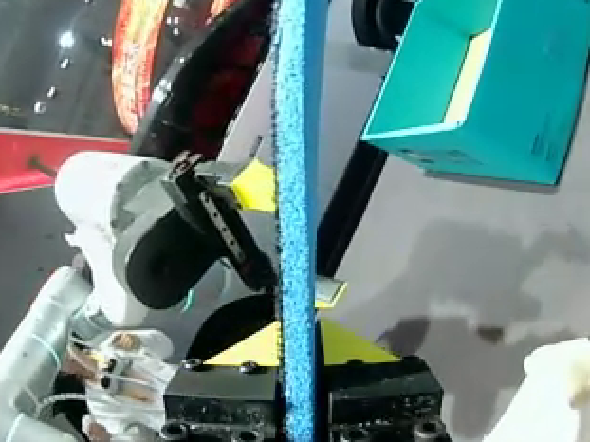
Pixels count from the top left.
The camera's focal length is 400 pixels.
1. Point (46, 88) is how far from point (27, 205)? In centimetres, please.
197.3 cm.
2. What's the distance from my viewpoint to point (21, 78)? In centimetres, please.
487.8 cm.
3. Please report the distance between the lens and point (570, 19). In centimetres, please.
33.4 cm.
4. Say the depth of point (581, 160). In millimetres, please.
334 mm.
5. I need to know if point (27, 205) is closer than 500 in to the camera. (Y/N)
Y.
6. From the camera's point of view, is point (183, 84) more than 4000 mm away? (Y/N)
N.
